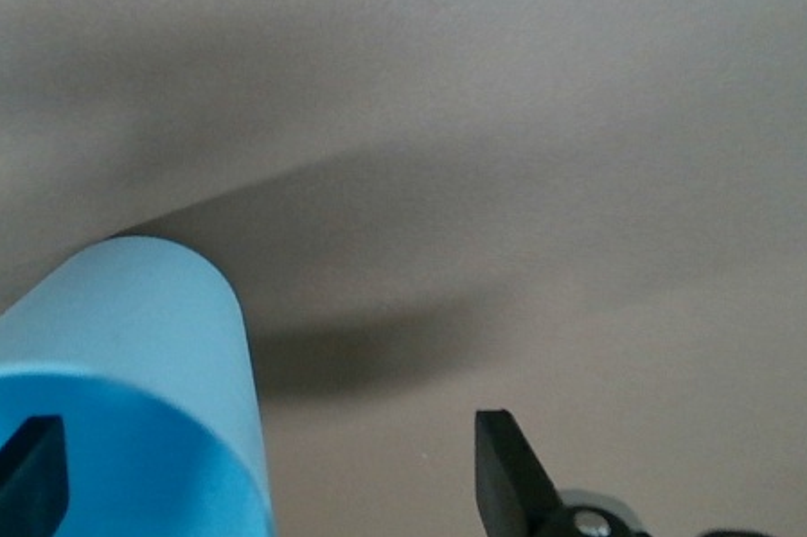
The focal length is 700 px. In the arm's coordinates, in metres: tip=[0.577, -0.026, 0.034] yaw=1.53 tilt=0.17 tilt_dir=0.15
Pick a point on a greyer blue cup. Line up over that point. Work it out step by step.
Greyer blue cup: pixel (124, 343)
Where the gripper would land: (273, 421)
Offset right in the image ≈ -0.026 m
Offset up in the image ≈ 0.037 m
Image right, in the arm's axes = (cos(yaw), sin(yaw)) = (cos(1.53), sin(1.53)) = (0.041, 0.999)
Image up, in the arm's axes = (-sin(yaw), cos(yaw)) = (-0.999, 0.041)
Move = offset right × image right + offset up × image up = -0.026 × (0.041, 0.999) + 0.037 × (-0.999, 0.041) = (-0.038, -0.024) m
Target = tip + move = (0.577, -0.026) + (-0.038, -0.024) = (0.539, -0.050) m
Length of the move = √((-0.038)² + (-0.024)²) = 0.045 m
Lined up already (within 0.02 m)? 0.045 ≥ 0.02, so no
